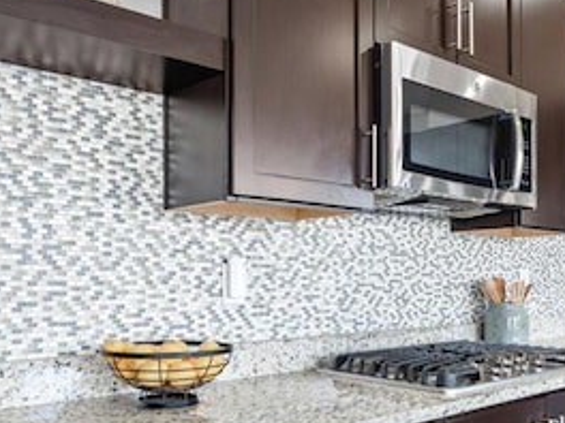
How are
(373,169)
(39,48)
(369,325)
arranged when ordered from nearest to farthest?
(39,48) < (373,169) < (369,325)

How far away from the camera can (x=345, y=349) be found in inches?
87.1

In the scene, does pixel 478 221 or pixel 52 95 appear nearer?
pixel 52 95

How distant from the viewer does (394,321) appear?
2446mm

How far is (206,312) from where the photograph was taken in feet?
6.31

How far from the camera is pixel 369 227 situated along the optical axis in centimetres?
239

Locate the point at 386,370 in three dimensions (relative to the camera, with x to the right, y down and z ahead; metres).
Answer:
(0.29, 0.44, 1.88)

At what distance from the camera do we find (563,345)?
2.85m

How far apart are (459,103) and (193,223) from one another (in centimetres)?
85

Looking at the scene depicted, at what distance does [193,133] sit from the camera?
70.3 inches

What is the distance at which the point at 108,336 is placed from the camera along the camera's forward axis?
1.73 m

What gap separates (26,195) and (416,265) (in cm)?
141

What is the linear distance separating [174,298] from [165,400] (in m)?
0.34

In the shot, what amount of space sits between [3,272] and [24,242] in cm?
8

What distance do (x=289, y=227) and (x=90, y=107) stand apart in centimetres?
67

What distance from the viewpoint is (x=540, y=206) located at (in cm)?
245

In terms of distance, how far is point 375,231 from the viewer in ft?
7.92

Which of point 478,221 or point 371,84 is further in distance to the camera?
point 478,221

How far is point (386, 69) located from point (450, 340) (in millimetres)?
1165

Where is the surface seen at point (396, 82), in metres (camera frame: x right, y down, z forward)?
(0.31, -0.34, 1.90)

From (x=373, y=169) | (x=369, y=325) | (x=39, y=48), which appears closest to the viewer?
(x=39, y=48)

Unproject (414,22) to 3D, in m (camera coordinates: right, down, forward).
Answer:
(0.38, -0.53, 2.05)

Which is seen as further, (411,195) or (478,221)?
(478,221)
